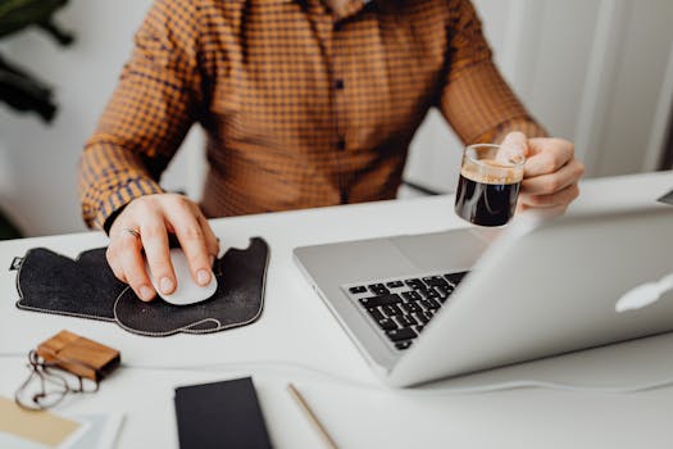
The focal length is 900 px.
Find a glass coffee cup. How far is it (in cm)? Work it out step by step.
Location: (489, 184)
Endpoints: (478, 225), (499, 145)
Apparent span = √((499 − 478)² + (225 − 145)²) = 83 px
True span ≈ 8.6 cm
Depth = focal length × true span ÷ apparent span = 900 × 8.6 ÷ 83 = 93.3 cm
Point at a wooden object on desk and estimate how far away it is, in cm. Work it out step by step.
Location: (80, 355)
Endpoints: (39, 345), (118, 364)
Apparent span = √((118 − 39)² + (364 − 345)²) = 81 px
True span ≈ 6.7 cm
Depth = focal length × true span ÷ apparent span = 900 × 6.7 ÷ 81 = 74.4 cm
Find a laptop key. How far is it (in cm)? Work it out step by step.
Location: (380, 300)
Endpoints: (360, 303), (401, 299)
Apparent span = √((401 − 360)² + (303 − 299)²) = 41 px
True span ≈ 3.7 cm
Depth = focal length × true span ÷ apparent span = 900 × 3.7 ÷ 41 = 81.2 cm
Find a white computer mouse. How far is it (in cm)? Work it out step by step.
Location: (185, 282)
Endpoints: (148, 267), (204, 300)
Apparent span = √((204 − 148)² + (300 − 267)²) = 65 px
True span ≈ 6.0 cm
Depth = focal length × true span ÷ apparent span = 900 × 6.0 ÷ 65 = 83.1 cm
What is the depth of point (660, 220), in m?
0.651
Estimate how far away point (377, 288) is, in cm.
82.8
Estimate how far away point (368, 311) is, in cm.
79.7
